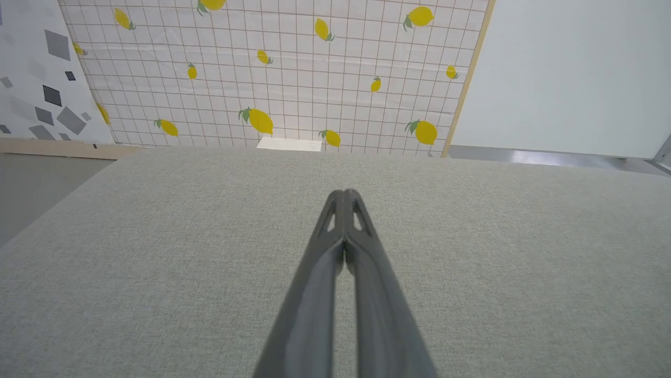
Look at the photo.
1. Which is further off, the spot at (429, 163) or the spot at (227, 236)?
The spot at (429, 163) is further away.
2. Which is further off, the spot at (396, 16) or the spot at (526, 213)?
The spot at (396, 16) is further away.
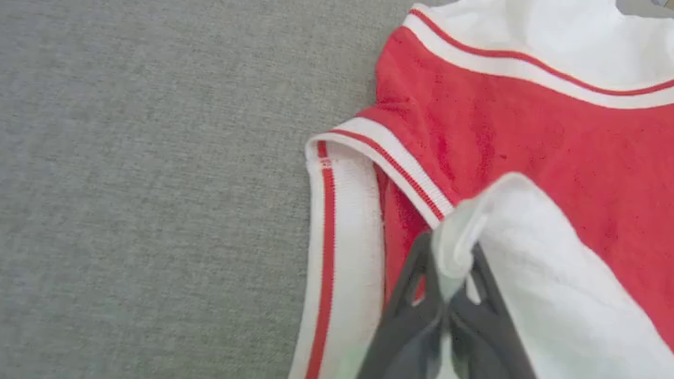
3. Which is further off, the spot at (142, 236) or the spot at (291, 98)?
The spot at (291, 98) is further away.
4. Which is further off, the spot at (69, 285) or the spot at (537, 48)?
The spot at (537, 48) is further away.
